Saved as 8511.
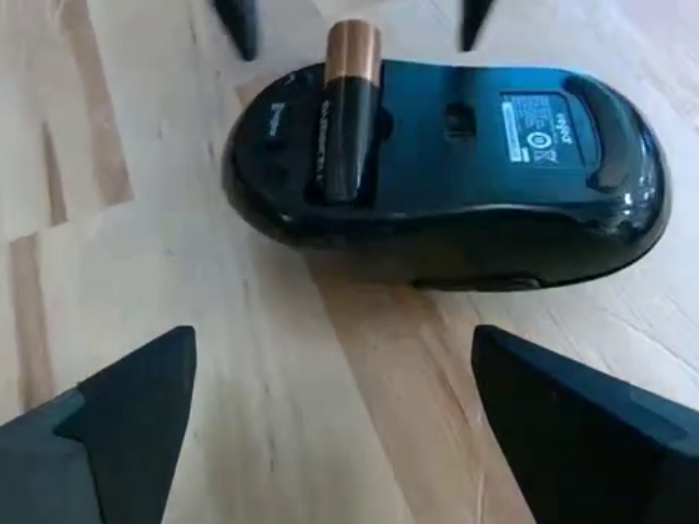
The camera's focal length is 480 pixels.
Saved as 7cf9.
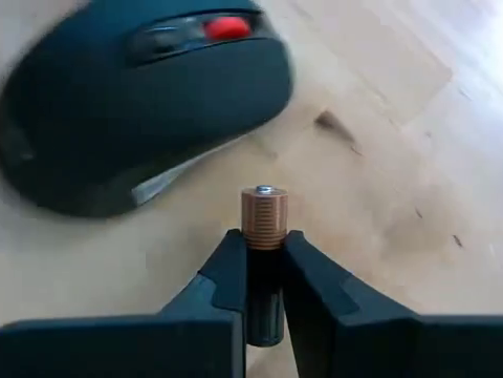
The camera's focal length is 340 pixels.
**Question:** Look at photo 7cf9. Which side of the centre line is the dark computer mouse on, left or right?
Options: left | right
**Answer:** left

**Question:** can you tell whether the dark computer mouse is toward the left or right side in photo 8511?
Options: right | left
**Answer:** right

